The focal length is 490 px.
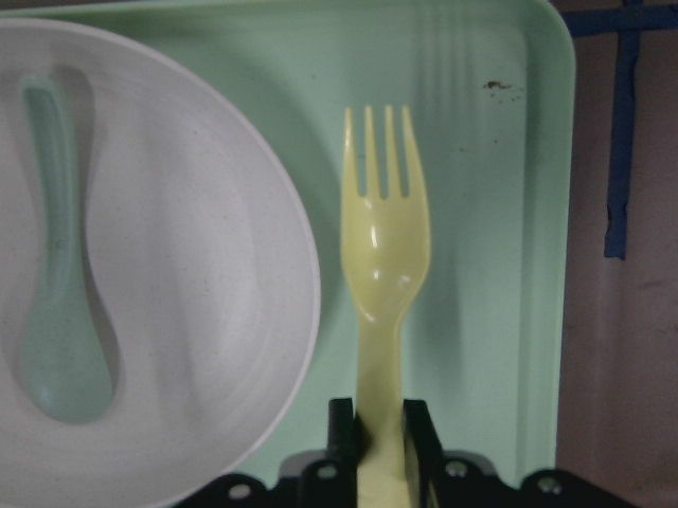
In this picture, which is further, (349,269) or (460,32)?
(460,32)

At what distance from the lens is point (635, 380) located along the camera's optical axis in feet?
0.81

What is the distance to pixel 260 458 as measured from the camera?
240 millimetres

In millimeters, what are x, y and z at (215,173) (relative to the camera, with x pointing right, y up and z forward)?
(-53, 32, 201)

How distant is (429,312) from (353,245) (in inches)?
3.32

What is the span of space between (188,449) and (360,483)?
120mm

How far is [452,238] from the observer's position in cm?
22.1

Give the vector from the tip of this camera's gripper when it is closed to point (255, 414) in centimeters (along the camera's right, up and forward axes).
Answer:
(-5.1, -1.4, 6.1)

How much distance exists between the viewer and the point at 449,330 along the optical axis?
0.23m

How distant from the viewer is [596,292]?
23.4cm

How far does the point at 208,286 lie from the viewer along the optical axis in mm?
216

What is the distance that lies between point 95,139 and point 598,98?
0.693 ft

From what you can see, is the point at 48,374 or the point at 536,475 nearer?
the point at 536,475

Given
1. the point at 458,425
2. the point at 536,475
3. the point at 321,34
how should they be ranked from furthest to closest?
the point at 458,425
the point at 321,34
the point at 536,475

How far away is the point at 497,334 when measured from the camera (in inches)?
9.21

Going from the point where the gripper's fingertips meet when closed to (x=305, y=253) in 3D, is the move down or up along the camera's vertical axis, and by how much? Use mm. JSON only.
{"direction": "up", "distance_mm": 59}

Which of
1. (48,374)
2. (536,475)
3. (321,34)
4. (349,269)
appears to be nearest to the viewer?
(536,475)

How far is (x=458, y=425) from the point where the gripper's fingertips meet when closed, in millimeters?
100

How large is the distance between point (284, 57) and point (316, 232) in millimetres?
73

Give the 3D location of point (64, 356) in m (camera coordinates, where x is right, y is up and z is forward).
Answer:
(-0.126, -0.047, 0.218)

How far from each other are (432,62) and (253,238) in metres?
0.10

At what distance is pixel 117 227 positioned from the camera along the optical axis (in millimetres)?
205

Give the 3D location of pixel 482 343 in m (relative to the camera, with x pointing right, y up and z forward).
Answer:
(0.066, -0.044, 0.234)

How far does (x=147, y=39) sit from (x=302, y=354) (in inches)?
5.50

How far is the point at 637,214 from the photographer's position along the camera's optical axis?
0.23 metres

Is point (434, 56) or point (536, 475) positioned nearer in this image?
point (536, 475)

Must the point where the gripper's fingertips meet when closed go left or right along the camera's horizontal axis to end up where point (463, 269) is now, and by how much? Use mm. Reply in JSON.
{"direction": "right", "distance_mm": 43}
